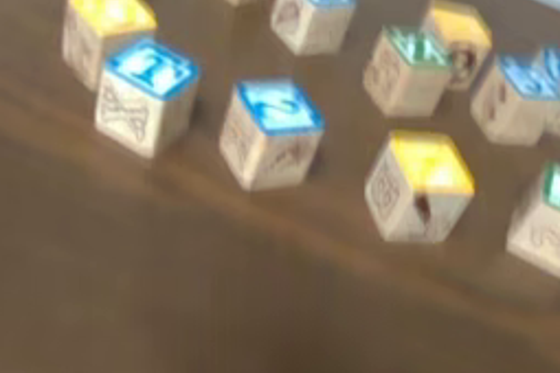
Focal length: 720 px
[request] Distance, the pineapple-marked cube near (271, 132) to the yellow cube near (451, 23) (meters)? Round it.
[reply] 0.17 meters.
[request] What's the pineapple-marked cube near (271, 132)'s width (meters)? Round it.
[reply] 0.04 meters.
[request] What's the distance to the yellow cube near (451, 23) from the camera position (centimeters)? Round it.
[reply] 38 centimeters.
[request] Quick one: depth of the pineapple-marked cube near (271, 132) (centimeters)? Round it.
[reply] 28 centimeters.
